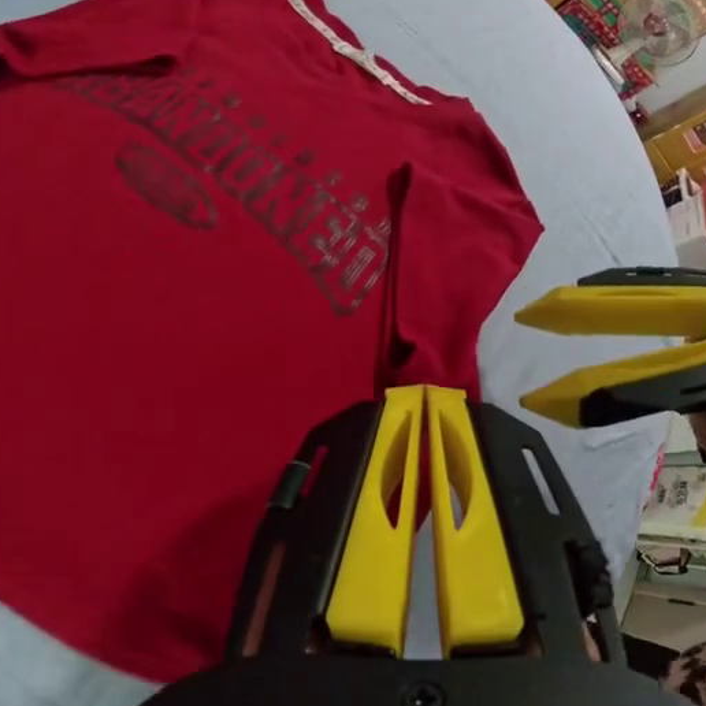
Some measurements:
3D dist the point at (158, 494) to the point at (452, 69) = 435 mm
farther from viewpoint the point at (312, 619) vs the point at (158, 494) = the point at (158, 494)
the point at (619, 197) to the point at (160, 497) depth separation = 262 mm
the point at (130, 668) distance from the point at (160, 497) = 90 mm
